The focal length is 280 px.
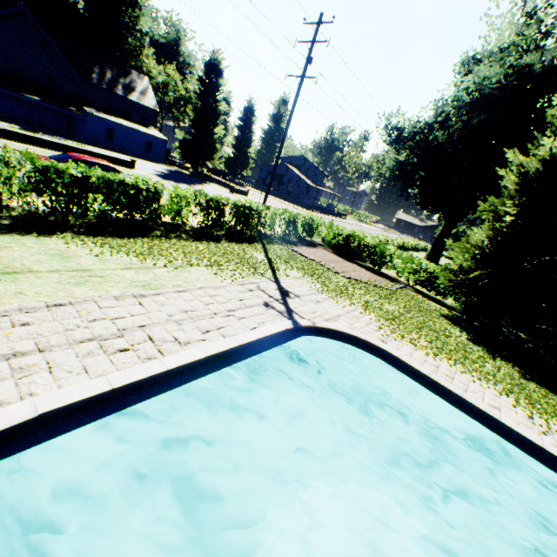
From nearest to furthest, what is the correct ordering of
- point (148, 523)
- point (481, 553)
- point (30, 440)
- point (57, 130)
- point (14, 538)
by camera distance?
point (30, 440), point (14, 538), point (148, 523), point (481, 553), point (57, 130)

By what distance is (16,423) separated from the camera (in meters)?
3.17

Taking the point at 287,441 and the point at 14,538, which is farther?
the point at 287,441

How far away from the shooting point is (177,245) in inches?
406

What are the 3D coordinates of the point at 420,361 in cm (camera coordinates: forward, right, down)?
(812, 415, 242)

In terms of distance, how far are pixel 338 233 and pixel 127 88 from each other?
40047 mm

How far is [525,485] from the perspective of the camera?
6359mm

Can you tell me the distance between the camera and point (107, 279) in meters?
6.70

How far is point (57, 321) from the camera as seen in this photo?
4891mm

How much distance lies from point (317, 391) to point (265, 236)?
32.8 feet

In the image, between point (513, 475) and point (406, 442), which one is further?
point (406, 442)

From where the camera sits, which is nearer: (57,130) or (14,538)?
(14,538)

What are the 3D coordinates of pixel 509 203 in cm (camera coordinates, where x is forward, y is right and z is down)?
(1270, 1054, -343)

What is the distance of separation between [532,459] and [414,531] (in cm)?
310

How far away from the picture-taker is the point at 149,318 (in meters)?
5.81

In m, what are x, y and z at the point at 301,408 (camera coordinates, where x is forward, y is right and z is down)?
(9.08, 0.75, 4.24)

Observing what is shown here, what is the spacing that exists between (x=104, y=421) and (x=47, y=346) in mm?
1469

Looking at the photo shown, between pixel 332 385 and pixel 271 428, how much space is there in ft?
7.57

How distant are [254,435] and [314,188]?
209 feet

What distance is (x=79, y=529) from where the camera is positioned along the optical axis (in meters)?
4.81

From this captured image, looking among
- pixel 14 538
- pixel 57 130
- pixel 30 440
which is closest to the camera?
pixel 30 440

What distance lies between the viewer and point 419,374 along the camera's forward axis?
299 inches

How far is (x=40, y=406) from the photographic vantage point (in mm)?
3414
